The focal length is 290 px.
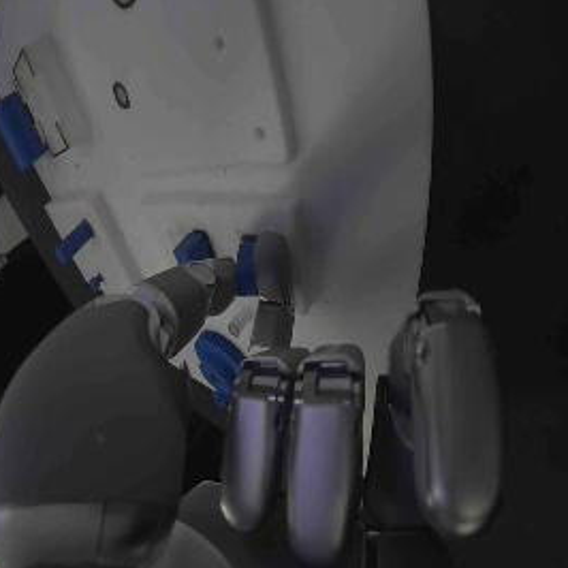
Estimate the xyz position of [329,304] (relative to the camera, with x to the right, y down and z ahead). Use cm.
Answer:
(2.4, 0.8, 15.0)

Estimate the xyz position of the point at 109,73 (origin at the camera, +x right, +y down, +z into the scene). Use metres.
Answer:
(-0.084, -0.091, 0.118)

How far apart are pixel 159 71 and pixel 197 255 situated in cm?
7.7

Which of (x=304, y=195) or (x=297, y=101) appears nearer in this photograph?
(x=297, y=101)

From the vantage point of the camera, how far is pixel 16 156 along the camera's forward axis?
0.183 meters

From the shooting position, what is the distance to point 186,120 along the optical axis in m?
0.117

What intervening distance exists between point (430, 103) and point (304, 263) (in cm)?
7.7

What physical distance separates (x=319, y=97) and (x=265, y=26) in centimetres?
2.6

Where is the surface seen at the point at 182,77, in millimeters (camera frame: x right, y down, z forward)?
(-38, -70, 104)

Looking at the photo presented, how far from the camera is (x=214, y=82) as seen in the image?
0.329 feet

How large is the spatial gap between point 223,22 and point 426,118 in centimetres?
7.1

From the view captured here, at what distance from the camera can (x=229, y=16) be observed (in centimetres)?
8.3

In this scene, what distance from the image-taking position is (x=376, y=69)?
8.3cm

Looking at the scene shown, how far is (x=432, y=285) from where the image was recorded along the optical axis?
116 millimetres

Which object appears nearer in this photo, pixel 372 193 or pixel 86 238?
pixel 372 193

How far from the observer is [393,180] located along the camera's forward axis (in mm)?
100

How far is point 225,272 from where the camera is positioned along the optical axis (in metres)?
0.126

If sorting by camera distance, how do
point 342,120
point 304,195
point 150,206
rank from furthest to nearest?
1. point 150,206
2. point 304,195
3. point 342,120

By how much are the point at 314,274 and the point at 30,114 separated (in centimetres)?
27.1

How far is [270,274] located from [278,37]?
7.4cm

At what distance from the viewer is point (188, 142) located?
123mm

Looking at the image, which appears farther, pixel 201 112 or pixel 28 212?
pixel 28 212

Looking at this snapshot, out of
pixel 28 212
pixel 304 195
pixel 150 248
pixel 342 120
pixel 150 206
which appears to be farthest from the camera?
pixel 28 212
